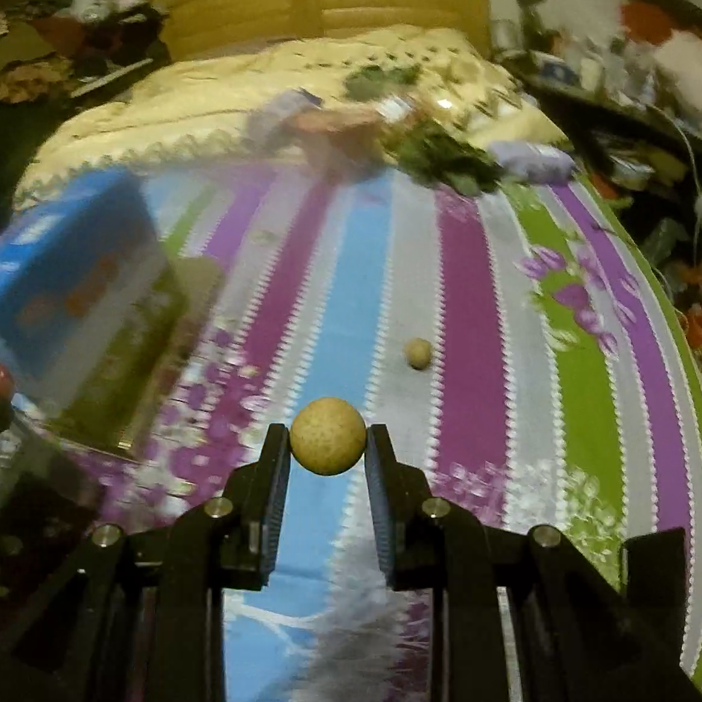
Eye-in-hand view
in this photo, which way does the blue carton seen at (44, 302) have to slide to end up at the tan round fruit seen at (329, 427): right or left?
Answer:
right
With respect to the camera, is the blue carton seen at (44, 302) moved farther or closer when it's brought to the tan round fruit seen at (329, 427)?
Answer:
closer
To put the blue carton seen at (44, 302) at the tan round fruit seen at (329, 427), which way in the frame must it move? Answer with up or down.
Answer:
down
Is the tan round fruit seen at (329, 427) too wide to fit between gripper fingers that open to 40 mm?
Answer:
No.
